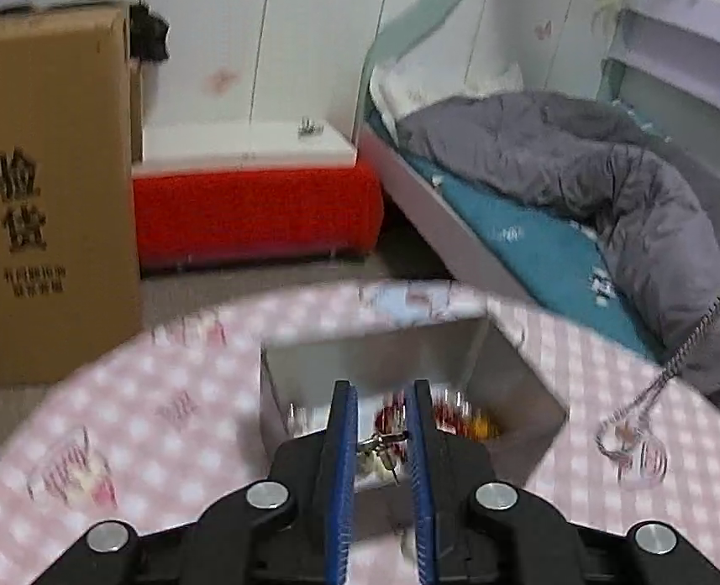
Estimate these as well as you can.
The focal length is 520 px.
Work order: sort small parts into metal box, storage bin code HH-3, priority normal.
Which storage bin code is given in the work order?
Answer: HH-3
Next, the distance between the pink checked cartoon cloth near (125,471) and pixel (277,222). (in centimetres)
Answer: 129.2 cm or so.
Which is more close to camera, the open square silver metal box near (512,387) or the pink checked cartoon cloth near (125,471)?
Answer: the pink checked cartoon cloth
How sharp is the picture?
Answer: The picture is somewhat blurry, with soft edges and little fine detail.
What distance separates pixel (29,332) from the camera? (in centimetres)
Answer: Maybe 102.0 cm.
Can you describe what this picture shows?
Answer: A black and blue gripper is over an open metal box on a round table with a pink checked cloth, in a room with a bed and a large cardboard box.
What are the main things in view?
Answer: Gripper, metal box, checked tablecloth, cardboard box, bed, grey bedding, red fabric
